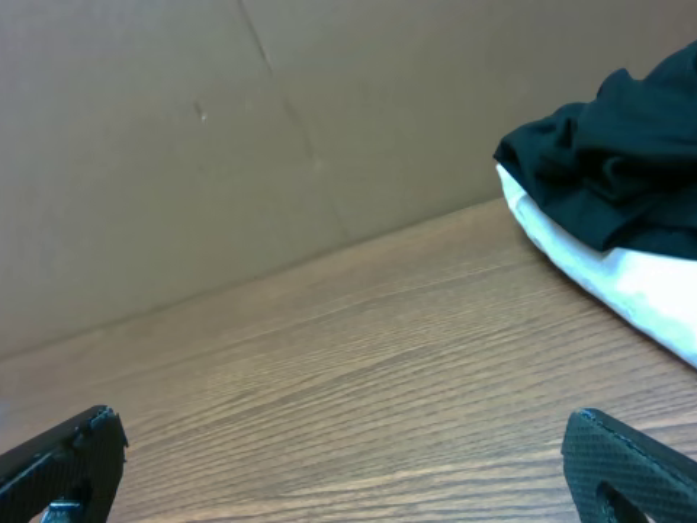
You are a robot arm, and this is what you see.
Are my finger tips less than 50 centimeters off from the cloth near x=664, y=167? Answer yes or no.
yes

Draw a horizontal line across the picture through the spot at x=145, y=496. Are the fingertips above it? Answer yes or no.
yes

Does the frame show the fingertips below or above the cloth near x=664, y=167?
below

